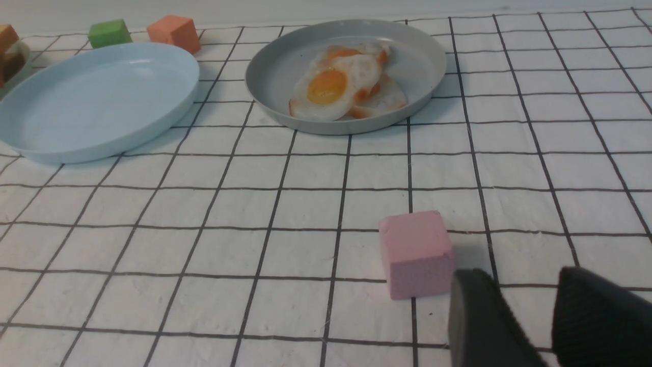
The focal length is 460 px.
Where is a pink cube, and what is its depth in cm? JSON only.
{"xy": [415, 241], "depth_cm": 25.0}
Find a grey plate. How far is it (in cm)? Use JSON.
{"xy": [415, 68], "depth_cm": 45.3}
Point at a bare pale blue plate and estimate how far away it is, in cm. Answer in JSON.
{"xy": [93, 106], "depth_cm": 45.7}
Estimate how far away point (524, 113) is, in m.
0.387
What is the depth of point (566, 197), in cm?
31.5
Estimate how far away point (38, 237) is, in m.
0.333
